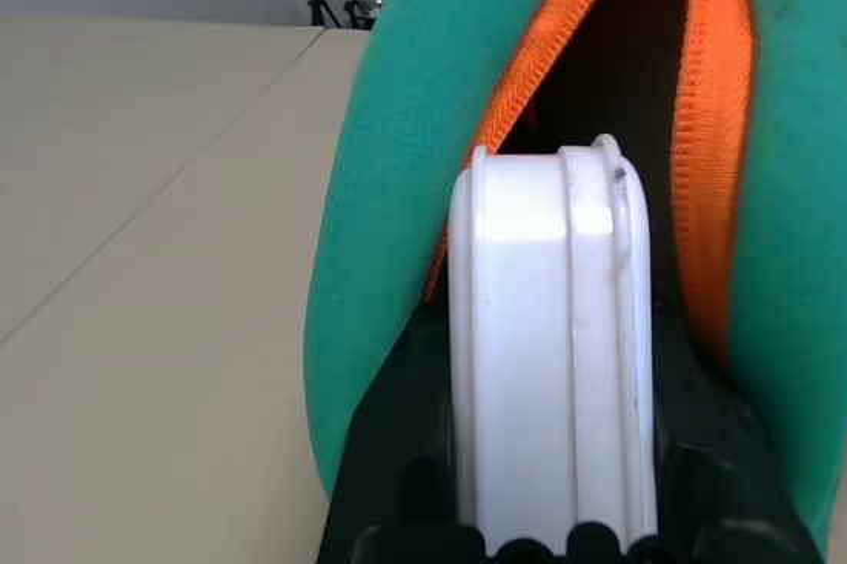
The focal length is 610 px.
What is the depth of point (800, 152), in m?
0.085
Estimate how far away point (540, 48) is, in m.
0.102
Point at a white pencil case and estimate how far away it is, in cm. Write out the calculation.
Location: (557, 358)
Edges: (451, 348), (651, 343)
Apparent span = √((651 - 451)² + (348 - 343)²) = 200 px
Real span ≈ 2.7 cm
Distance = focal length × real span / apparent span = 610 × 2.7 / 200 = 8.2 cm
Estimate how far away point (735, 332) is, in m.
0.093
